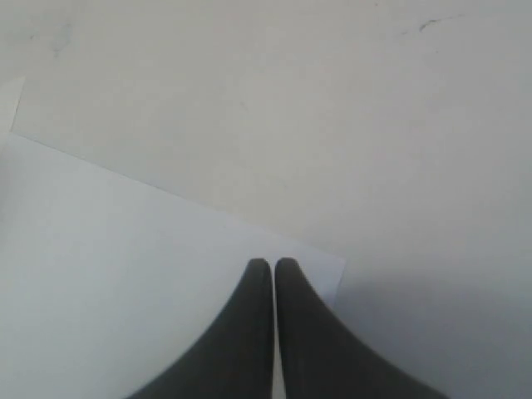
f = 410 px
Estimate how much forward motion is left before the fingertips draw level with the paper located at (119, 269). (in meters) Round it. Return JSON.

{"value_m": 0.04}

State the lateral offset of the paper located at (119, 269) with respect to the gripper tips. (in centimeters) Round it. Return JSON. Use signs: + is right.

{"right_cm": -6}

